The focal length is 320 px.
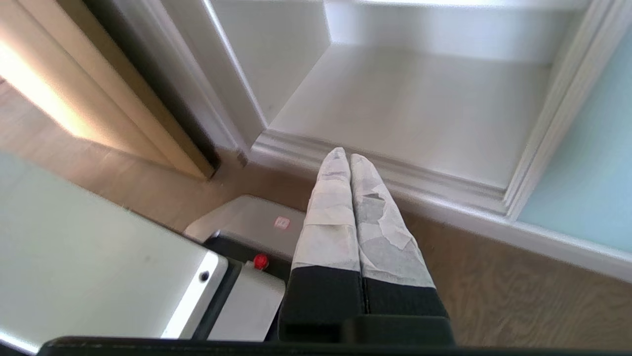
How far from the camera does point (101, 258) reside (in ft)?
0.83

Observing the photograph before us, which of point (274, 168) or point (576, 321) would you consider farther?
point (274, 168)

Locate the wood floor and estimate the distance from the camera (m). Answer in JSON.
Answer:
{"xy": [518, 296], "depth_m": 0.698}

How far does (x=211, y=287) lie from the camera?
1.068ft

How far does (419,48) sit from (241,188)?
77.4 centimetres

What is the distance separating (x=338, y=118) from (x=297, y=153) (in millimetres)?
176

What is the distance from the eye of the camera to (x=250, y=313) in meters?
0.31

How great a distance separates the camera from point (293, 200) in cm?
96.4

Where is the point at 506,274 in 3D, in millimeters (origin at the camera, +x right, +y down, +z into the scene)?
(438, 222, 727)

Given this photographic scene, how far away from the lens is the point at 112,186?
1.18 meters

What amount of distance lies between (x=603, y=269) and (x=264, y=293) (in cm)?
76.2

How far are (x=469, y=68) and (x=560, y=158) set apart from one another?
595 mm

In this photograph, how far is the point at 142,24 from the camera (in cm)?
72.1

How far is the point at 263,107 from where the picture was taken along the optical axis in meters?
1.03

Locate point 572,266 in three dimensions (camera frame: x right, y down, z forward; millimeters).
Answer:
(576, 198, 705)

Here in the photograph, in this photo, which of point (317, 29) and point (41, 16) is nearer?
point (41, 16)

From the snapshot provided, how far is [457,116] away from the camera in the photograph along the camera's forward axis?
925 millimetres
